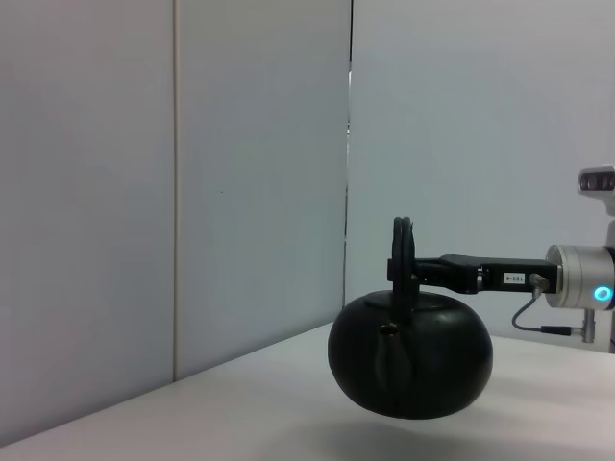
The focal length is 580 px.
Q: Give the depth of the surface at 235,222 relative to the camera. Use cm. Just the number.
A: 74.2
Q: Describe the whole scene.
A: A robot arm with a black gripper reaches in from the right and holds a round black teapot or kettle by its upright handle. Below it is a white surface, and plain pale panels stand behind. A small blue ring of light glows on the arm.
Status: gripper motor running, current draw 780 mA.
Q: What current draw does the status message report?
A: 780 mA
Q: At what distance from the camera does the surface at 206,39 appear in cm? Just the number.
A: 67.1
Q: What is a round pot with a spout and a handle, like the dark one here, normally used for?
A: Heating or pouring hot drinks
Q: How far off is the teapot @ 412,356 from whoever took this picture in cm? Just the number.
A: 42.6
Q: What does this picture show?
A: A robot arm is gripping a round black teapot or kettle over a white surface in front of pale panels.
